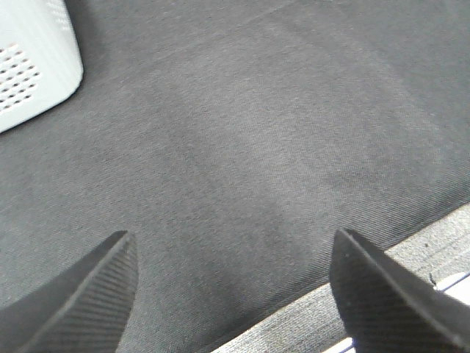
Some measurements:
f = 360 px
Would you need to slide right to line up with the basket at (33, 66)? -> Nope
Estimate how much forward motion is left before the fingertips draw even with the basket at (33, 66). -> Approximately 25 centimeters
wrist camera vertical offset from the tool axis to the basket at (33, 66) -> 3 centimeters up
